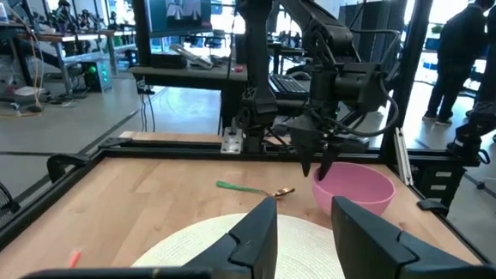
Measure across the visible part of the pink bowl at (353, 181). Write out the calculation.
True size: about 14.8 cm
Edge pixels: (312, 188), (394, 188)
Size in pixels = 394 - 312 = 82 px
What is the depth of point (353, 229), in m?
0.083
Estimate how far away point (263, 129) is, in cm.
69.8
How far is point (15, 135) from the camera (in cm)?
288.3
